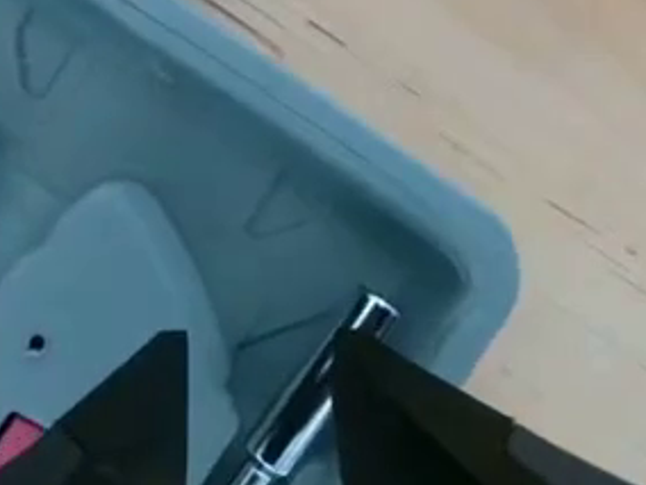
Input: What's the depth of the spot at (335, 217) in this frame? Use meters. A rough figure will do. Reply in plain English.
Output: Seen from the camera, the spot at (335, 217) lies at a depth of 0.14 m.
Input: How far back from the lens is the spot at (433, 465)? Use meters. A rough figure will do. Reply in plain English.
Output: In this image, the depth of the spot at (433, 465) is roughly 0.07 m.
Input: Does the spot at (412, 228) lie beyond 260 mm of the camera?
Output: no
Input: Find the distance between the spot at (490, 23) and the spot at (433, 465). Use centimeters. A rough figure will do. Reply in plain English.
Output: Going straight from the spot at (490, 23) to the spot at (433, 465) covers 9 cm.
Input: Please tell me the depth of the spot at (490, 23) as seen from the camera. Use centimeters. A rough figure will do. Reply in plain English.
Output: The distance between the lens and the spot at (490, 23) is 14 cm.
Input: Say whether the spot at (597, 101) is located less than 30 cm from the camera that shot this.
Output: yes
